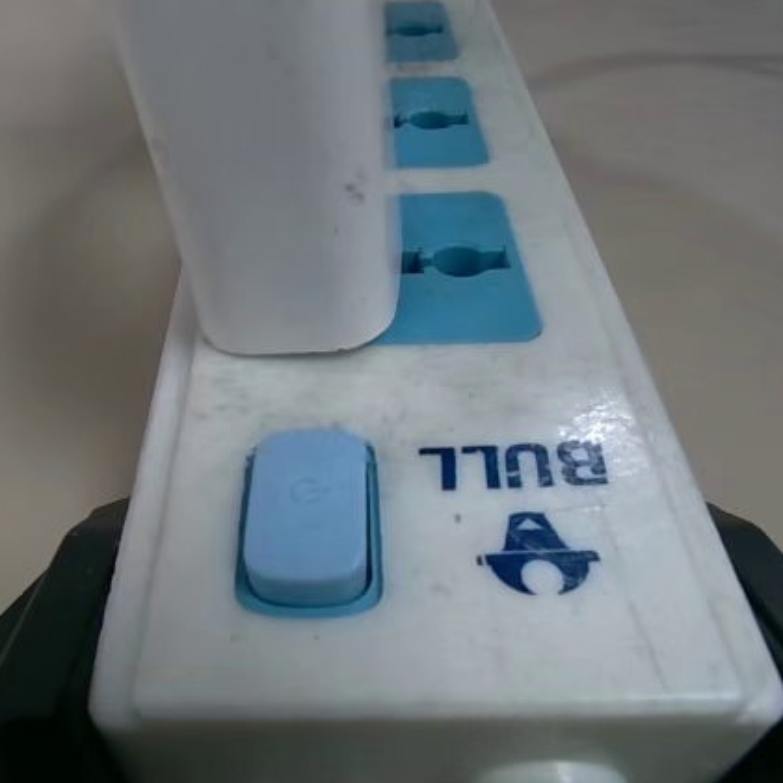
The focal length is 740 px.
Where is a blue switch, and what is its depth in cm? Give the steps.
Pixel: (305, 519)
Edges: (308, 428), (308, 616)
Size in pixels = 616 - 428 = 188 px
True size ≈ 1.8 cm
Depth = focal length * true size / size in pixels = 740 * 1.8 / 188 = 7.1 cm
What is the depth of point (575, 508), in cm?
6.9
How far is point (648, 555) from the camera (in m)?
0.07
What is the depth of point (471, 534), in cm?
6.7
